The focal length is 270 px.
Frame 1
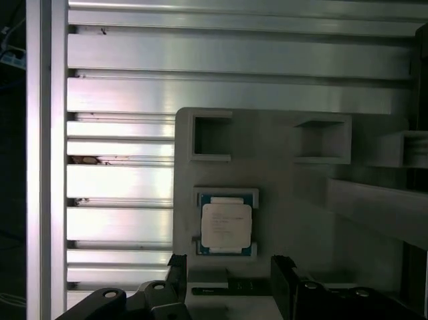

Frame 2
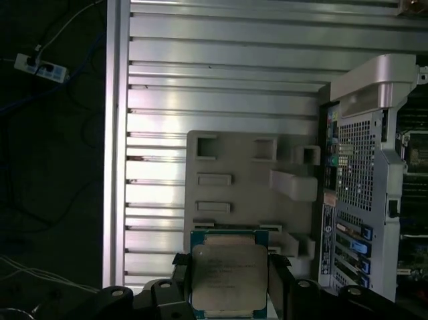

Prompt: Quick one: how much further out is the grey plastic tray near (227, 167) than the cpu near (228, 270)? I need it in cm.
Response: 29.6 centimeters

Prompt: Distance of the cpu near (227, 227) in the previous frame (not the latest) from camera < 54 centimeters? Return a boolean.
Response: true

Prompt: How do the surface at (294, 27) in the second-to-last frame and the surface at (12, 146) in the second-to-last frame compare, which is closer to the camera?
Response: the surface at (294, 27) in the second-to-last frame

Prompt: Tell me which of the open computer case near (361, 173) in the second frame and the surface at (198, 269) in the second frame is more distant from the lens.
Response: the open computer case near (361, 173) in the second frame

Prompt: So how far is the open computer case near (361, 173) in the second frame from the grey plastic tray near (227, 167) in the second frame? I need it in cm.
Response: 19.5 centimeters

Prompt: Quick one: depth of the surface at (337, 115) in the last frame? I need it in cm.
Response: 39.8 centimeters

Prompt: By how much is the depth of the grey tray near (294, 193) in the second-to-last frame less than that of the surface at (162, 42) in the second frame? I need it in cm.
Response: 19.3 centimeters

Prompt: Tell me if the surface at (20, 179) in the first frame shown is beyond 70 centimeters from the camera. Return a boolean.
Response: true

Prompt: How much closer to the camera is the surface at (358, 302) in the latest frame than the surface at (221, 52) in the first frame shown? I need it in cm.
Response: 14.8 centimeters

